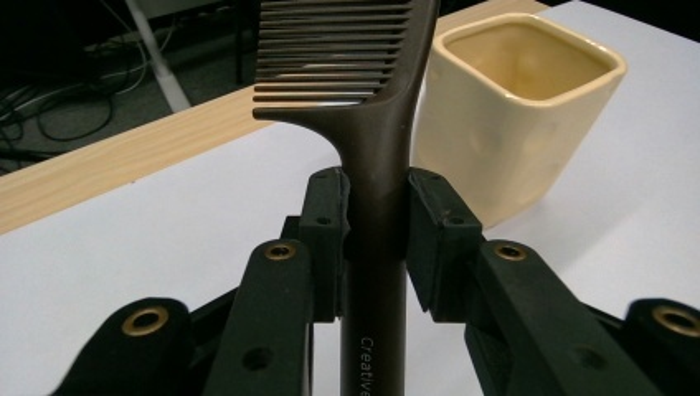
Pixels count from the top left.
<question>Along the viewing direction, how far away is the comb at pixel (375, 124) in m?</question>
<answer>0.09</answer>
<question>Which is more close to camera, the cup at pixel (515, 106) or the point at (111, 170)?</question>
<answer>cup at pixel (515, 106)</answer>
<question>What's the distance from my viewpoint to the point at (93, 109) in m?</question>
<answer>1.40</answer>
<question>From this vantage point, how far off is the point at (106, 286) in m?</question>
<answer>0.23</answer>
<question>Which is nearest the camera out of the point at (542, 73) and the point at (539, 119)?</question>
<answer>point at (539, 119)</answer>
<question>Range to the point at (385, 373) in m?</question>
<answer>0.10</answer>
<question>Compute the depth of the point at (368, 195) in camera coordinates. Measure in m.</question>
<answer>0.10</answer>
<question>distance the cup at pixel (515, 106) and the comb at pixel (375, 124)
Measure in m.</question>
<answer>0.10</answer>
